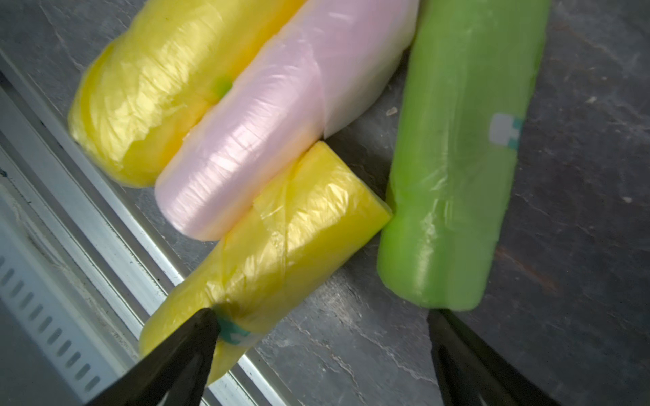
Distance from the claw tips to the yellow roll at [315, 216] is estimated at 43 mm.
